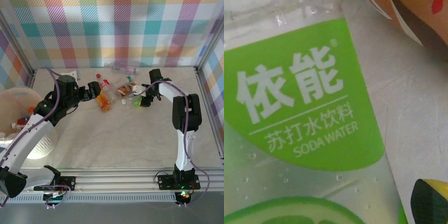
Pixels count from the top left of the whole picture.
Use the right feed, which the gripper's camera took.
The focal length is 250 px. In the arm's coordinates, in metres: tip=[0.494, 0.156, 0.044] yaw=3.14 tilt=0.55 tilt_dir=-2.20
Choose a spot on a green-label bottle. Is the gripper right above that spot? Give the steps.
Green-label bottle: pixel (292, 137)
Going straight down, the gripper lands at: (312, 194)
Error right in the picture ≈ -0.015 m
Error up in the picture ≈ 0.027 m
Picture right, in the arm's axes = (cos(yaw), sin(yaw)) = (cos(3.14), sin(3.14)) = (-1.000, 0.002)
Picture up, in the arm's axes = (-sin(yaw), cos(yaw)) = (-0.002, -1.000)
Move = error right × picture right + error up × picture up = -0.015 × (-1.000, 0.002) + 0.027 × (-0.002, -1.000) = (0.015, -0.027) m
New position = tip + move = (0.494, 0.156) + (0.015, -0.027) = (0.509, 0.129) m
Length of the move = √(0.015² + (-0.027)²) = 0.031 m
Lined up (within 0.02 m)? 0.031 ≥ 0.02, so no
